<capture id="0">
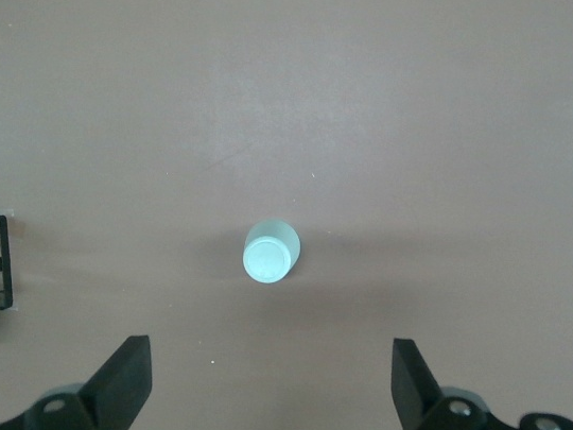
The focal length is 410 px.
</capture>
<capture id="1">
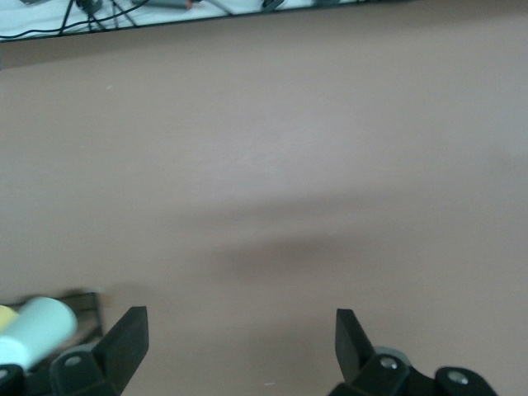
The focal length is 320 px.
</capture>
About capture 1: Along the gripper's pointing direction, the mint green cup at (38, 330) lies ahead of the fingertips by 26cm.
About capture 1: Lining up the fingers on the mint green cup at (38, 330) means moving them 30cm to the left and 15cm down.
